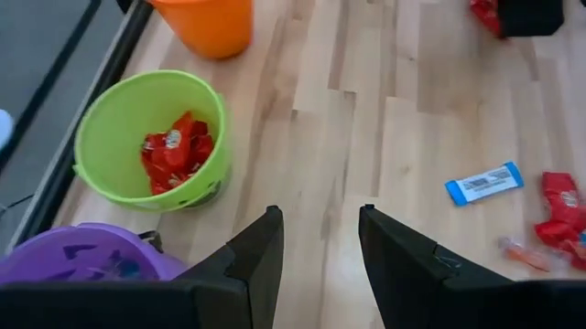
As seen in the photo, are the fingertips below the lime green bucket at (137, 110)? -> yes
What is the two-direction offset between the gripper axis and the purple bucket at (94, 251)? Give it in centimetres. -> 20.7 to the left, then 12.0 down
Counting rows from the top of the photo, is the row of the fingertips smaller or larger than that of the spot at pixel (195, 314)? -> smaller
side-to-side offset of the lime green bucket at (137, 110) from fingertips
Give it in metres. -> 0.195 to the left
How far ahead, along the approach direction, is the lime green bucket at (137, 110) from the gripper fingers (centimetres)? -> 24.8
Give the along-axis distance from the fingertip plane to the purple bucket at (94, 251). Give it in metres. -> 0.144
